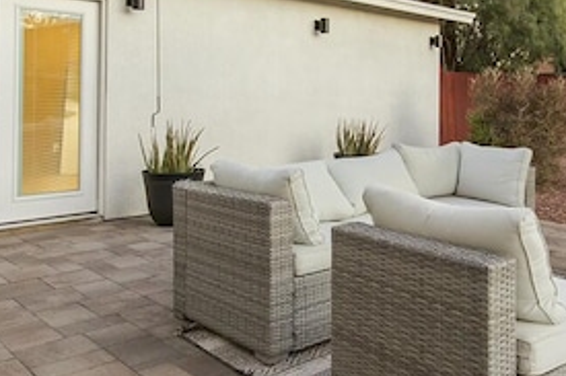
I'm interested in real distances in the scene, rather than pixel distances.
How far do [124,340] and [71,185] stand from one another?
299 cm

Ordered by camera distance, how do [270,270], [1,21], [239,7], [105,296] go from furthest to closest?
[239,7], [1,21], [105,296], [270,270]

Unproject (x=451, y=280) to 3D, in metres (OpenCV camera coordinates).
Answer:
(0.49, 0.26, 1.83)

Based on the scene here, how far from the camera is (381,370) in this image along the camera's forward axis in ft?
6.96

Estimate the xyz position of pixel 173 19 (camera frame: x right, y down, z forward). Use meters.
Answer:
(-1.08, -1.70, 6.20)

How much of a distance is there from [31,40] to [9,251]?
1.85 meters

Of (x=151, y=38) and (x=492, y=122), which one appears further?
(x=492, y=122)

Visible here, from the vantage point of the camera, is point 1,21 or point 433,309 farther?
point 1,21

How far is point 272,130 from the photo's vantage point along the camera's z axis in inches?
284

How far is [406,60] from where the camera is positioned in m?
8.67

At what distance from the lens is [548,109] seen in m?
7.34

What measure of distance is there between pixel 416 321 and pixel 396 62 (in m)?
6.99

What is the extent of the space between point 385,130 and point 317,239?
5.62 m

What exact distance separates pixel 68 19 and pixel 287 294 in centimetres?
393

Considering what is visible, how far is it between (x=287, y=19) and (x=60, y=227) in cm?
338

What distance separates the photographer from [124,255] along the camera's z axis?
4.72 m

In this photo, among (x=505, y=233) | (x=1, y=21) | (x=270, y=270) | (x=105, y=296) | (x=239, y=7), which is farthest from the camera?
(x=239, y=7)

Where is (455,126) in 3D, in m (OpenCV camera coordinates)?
(2.86, -1.03, 10.12)

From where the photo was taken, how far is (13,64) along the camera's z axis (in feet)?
17.5

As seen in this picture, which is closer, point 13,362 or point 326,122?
point 13,362

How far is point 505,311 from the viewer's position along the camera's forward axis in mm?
1772

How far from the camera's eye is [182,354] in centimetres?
301

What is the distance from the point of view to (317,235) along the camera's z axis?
122 inches
